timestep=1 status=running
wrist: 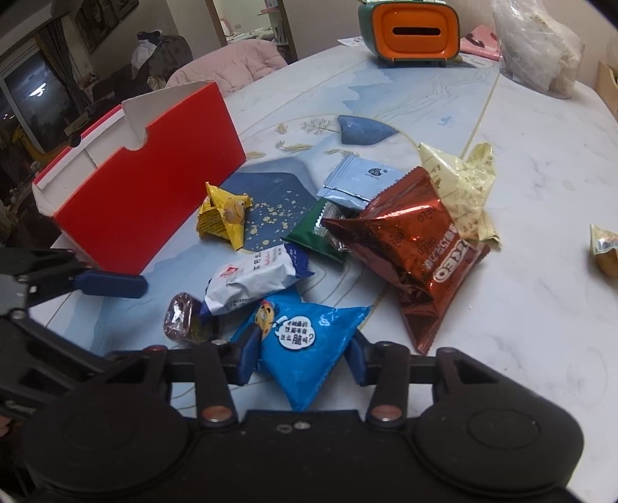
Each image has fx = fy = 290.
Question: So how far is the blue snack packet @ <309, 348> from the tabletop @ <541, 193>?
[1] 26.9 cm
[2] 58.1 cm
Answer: 1

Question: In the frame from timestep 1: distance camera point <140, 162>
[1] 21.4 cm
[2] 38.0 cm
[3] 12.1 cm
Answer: 1

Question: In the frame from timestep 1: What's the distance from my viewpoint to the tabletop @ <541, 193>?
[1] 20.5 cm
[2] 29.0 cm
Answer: 1

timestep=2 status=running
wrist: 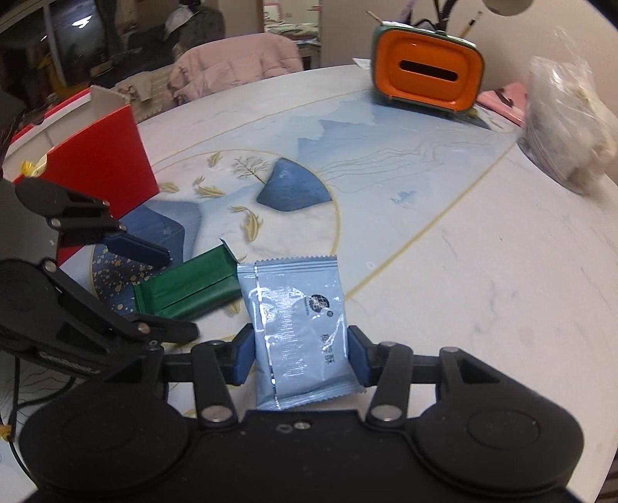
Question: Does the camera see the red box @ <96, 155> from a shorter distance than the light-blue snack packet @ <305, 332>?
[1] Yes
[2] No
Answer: 2

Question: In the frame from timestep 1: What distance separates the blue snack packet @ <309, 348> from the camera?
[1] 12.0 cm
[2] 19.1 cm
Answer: 1

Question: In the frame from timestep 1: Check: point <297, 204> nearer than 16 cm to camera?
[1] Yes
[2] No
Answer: 2

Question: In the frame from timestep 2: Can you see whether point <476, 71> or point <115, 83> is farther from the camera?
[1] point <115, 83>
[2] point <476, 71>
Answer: 1

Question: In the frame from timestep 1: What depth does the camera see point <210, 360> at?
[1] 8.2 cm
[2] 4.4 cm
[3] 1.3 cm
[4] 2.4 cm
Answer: 1

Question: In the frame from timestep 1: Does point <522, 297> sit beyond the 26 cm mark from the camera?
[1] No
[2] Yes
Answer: 1

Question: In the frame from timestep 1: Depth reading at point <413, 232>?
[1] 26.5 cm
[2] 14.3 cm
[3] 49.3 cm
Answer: 2

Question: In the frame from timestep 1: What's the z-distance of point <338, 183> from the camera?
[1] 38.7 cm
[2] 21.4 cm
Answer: 2

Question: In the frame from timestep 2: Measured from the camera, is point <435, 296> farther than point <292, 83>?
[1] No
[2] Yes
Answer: 1

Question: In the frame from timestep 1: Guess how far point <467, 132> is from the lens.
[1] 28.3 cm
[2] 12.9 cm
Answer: 1

